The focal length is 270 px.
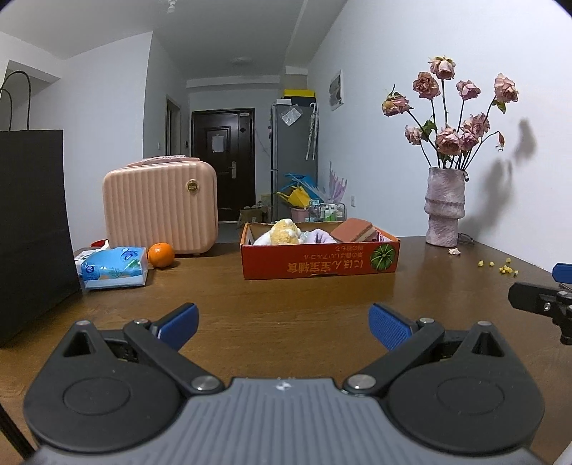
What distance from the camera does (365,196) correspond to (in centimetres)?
188.5

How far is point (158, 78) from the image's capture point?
8.669 feet

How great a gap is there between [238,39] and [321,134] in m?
1.726

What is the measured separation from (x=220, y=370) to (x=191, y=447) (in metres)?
0.266

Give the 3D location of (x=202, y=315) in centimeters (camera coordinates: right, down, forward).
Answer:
(-12.6, 11.8, 38.9)

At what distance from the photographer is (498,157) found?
25.86 inches

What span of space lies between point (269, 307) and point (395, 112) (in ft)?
1.709

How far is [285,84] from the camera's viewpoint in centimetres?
362.4

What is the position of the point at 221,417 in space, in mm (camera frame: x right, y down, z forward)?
(-13, 38, 47)

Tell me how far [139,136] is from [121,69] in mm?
926

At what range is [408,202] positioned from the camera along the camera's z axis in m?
1.326

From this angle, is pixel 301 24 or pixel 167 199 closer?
pixel 167 199

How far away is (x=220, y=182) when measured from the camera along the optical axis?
16.066ft

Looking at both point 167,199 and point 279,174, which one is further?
point 279,174

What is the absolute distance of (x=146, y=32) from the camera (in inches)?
82.80

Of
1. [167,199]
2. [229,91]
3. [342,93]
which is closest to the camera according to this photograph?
[167,199]

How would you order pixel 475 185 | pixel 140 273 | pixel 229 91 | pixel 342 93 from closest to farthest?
pixel 140 273, pixel 475 185, pixel 342 93, pixel 229 91

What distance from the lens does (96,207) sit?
2545 millimetres

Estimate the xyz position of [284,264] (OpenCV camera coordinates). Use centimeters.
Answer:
(0.0, 5.0, 52.5)

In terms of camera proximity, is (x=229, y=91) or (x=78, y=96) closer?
(x=78, y=96)

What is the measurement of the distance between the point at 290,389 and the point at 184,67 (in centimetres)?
470.4

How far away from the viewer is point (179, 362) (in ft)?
0.224

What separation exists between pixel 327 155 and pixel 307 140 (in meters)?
0.526
